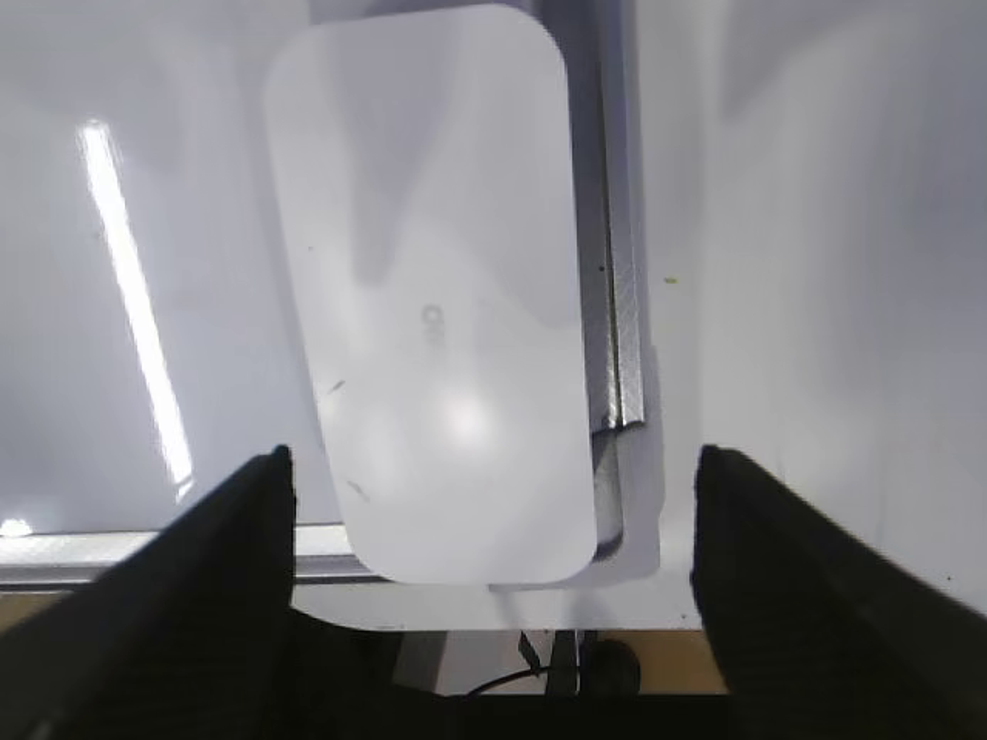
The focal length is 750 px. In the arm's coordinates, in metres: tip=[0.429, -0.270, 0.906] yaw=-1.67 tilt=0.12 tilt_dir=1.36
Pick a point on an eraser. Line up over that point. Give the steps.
Eraser: pixel (432, 295)
Spot straight below the gripper: (510, 381)
Gap right in the image ≈ -0.016 m
Gap up in the image ≈ 0.018 m
Image right, in the arm's axes = (cos(yaw), sin(yaw)) = (cos(-1.67), sin(-1.67)) = (-0.099, -0.995)
Image up, in the arm's axes = (-sin(yaw), cos(yaw)) = (0.995, -0.099)
Move = gap right × image right + gap up × image up = -0.016 × (-0.099, -0.995) + 0.018 × (0.995, -0.099) = (0.019, 0.014) m
Target = tip + move = (0.429, -0.270) + (0.019, 0.014) = (0.448, -0.256) m
Length of the move = √(0.019² + 0.014²) = 0.024 m
Lined up to begin with (within 0.02 m)? 0.024 ≥ 0.02, so no
